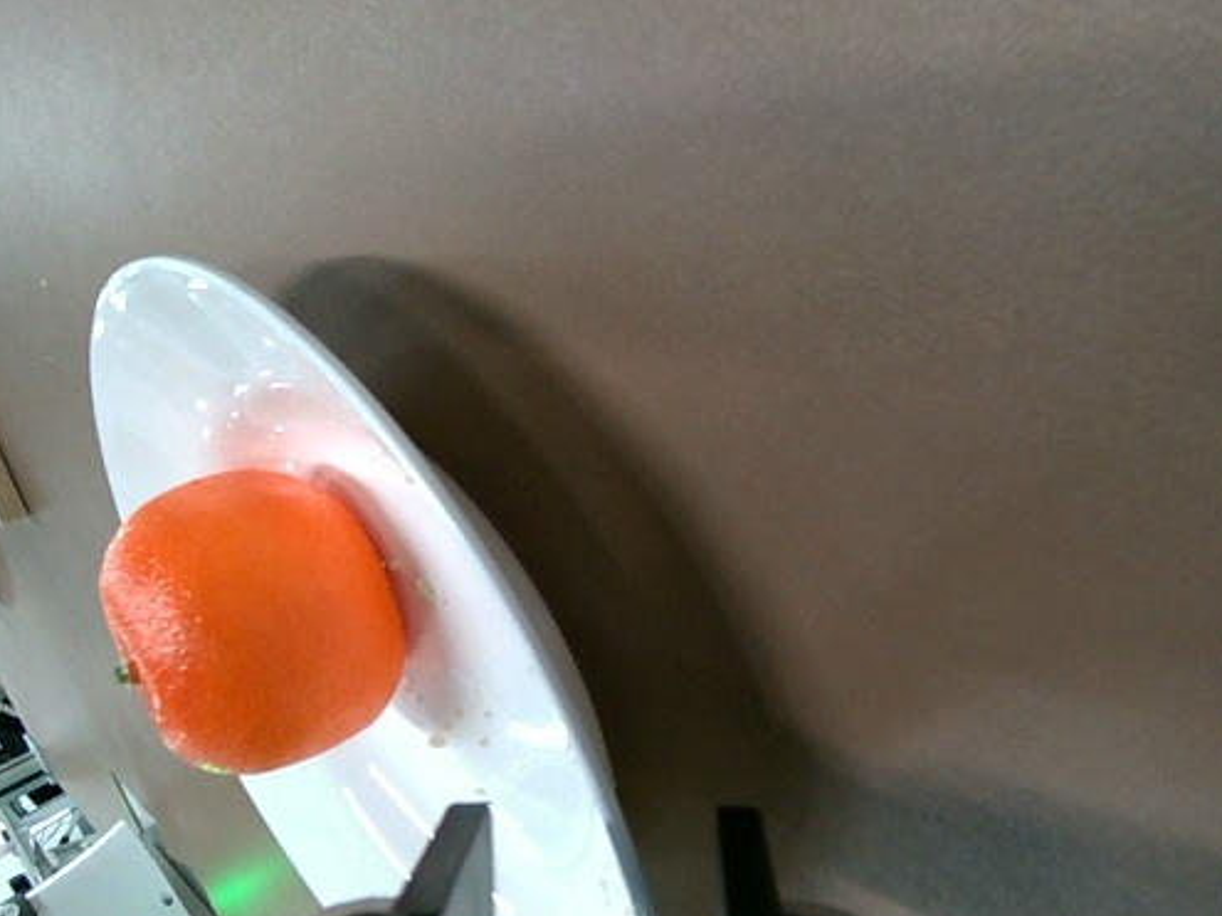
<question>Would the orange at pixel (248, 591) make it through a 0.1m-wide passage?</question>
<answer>yep</answer>
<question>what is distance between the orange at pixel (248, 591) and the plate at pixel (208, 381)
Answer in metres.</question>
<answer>0.061m</answer>
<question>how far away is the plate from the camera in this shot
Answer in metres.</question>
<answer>0.227m</answer>
